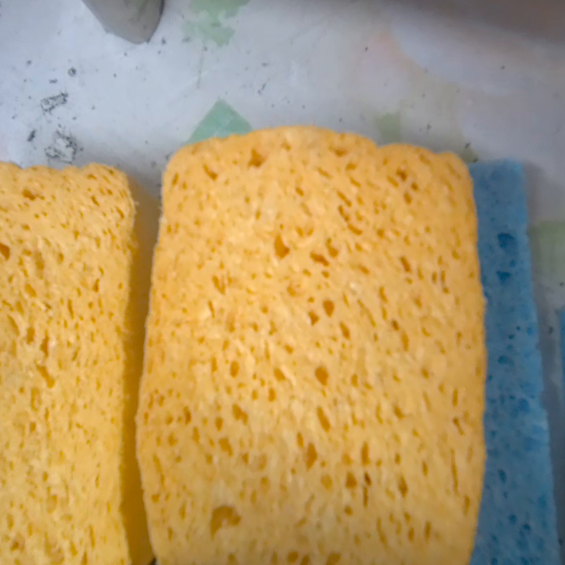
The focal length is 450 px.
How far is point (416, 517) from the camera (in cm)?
7.7
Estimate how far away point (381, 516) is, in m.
0.076
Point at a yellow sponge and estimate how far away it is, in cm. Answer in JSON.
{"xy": [311, 440], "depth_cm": 7.8}
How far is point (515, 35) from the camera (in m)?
0.132
